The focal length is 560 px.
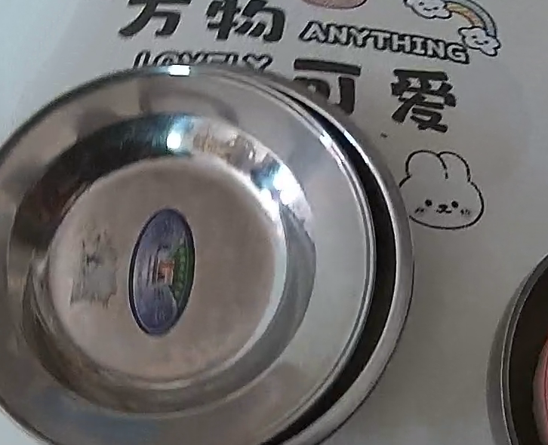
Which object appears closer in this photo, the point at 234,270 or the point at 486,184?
the point at 234,270

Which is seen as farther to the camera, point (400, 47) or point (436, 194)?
point (400, 47)

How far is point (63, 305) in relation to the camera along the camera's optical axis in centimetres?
21.1

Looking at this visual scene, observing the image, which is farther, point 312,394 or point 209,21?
point 209,21

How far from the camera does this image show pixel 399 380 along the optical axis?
0.215 metres

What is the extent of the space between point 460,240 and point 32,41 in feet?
0.802

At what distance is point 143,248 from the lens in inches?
8.83

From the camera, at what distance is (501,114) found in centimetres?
26.9

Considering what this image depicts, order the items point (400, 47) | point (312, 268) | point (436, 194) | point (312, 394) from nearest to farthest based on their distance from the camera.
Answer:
1. point (312, 394)
2. point (312, 268)
3. point (436, 194)
4. point (400, 47)

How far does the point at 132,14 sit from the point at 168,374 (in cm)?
19.3

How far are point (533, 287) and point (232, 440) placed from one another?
115 millimetres

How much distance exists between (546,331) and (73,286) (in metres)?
0.178

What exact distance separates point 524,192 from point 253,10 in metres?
0.168

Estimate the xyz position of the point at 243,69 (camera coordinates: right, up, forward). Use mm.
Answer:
(-14, 65, 233)

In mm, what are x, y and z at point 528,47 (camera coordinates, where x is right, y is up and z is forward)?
(140, 106, 290)

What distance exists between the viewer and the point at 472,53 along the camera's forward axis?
28.5 cm

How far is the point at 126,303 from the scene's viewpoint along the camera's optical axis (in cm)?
21.4

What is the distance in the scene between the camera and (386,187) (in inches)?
8.44

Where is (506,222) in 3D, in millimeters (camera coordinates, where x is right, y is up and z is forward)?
(106, 3, 245)

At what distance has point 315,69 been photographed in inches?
10.78

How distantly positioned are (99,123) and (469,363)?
0.603 feet

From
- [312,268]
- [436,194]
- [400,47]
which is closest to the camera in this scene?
[312,268]

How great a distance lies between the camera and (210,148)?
234 millimetres
